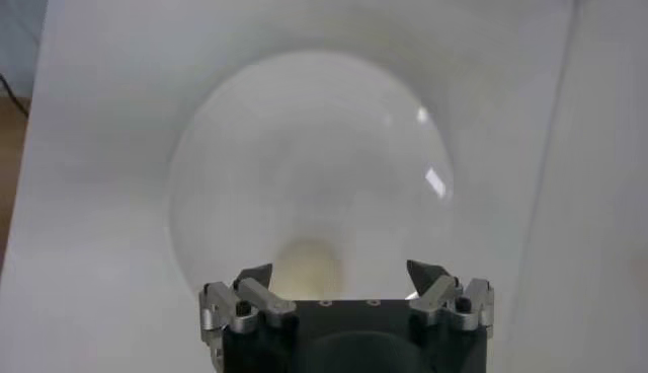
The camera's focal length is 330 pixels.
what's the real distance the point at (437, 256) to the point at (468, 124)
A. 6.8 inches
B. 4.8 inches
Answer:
A. 6.8 inches
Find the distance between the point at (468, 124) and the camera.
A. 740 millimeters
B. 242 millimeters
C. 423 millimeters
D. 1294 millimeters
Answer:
C. 423 millimeters
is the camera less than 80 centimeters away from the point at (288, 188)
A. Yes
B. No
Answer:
A. Yes
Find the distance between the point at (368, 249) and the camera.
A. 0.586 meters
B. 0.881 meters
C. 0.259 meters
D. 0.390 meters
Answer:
D. 0.390 meters
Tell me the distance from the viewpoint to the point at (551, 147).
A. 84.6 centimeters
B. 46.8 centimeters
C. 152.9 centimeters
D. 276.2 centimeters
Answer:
B. 46.8 centimeters
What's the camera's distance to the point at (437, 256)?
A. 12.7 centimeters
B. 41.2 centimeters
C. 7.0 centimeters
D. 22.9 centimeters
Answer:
B. 41.2 centimeters
